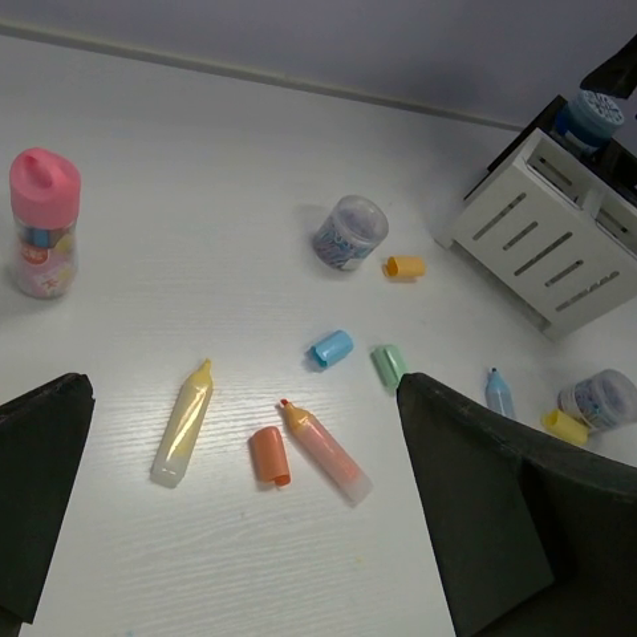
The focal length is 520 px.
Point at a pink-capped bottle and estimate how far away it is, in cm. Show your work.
Location: (43, 178)
Opposite edges: (16, 223), (74, 223)
Size in the image = 74 - 16 = 58 px
Actual size ≈ 3.5 cm
Distance = focal length · actual size / size in the image = 520 · 3.5 / 58 = 31.4 cm
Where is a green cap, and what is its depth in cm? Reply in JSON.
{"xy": [388, 358], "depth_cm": 48.7}
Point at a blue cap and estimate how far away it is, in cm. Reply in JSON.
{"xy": [335, 345], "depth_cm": 47.0}
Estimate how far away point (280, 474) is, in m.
0.389
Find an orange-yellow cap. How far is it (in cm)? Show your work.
Location: (267, 445)
Opposite edges: (263, 429), (275, 483)
Size in the image = √((275 - 263)² + (483 - 429)²) = 55 px
Actual size ≈ 4.2 cm
Distance = focal length · actual size / size in the image = 520 · 4.2 / 55 = 39.7 cm
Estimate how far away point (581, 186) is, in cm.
56.8
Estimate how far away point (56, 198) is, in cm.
31.1
